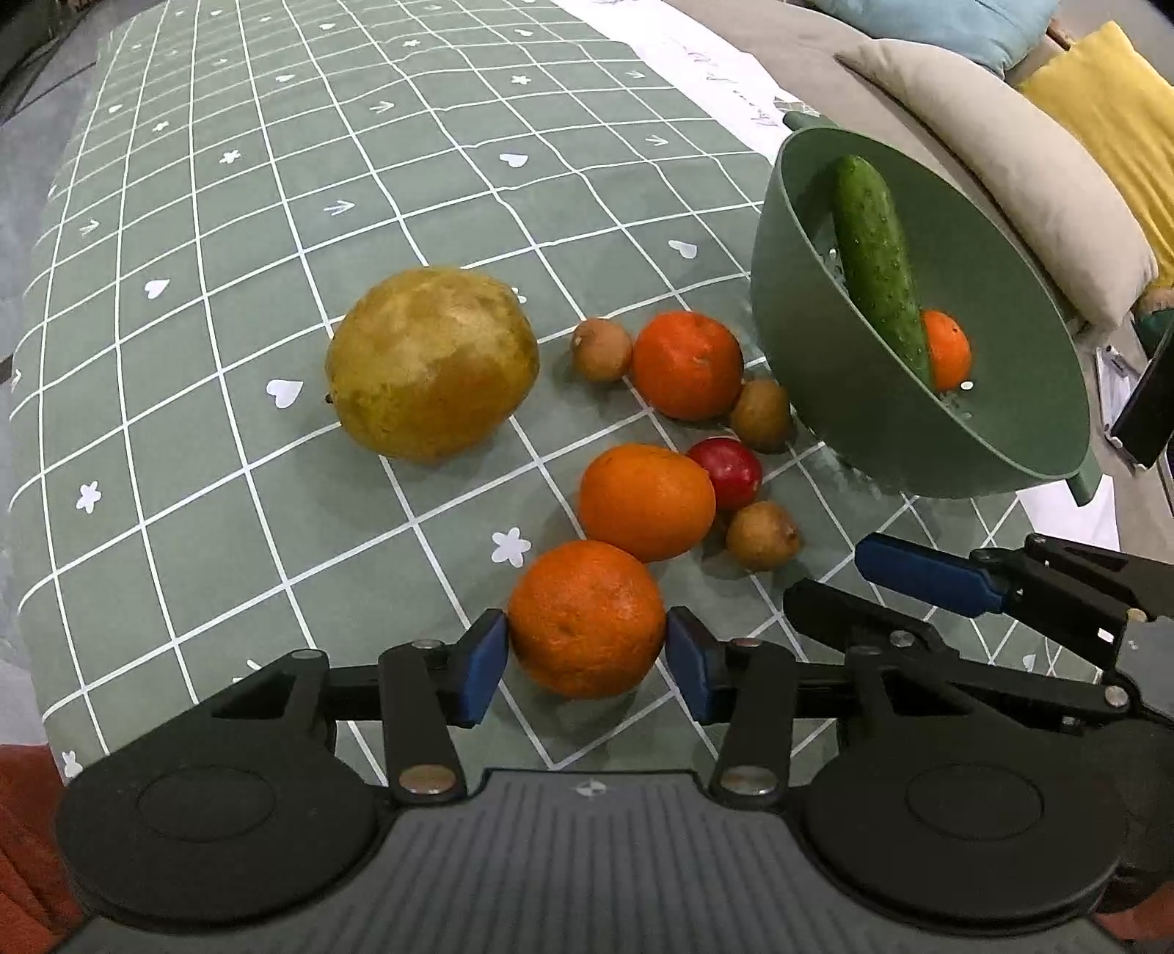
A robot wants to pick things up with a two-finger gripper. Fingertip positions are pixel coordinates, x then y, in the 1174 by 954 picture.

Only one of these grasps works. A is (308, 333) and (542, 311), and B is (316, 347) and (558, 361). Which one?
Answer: B

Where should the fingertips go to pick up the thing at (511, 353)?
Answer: [[305, 392], [557, 368]]

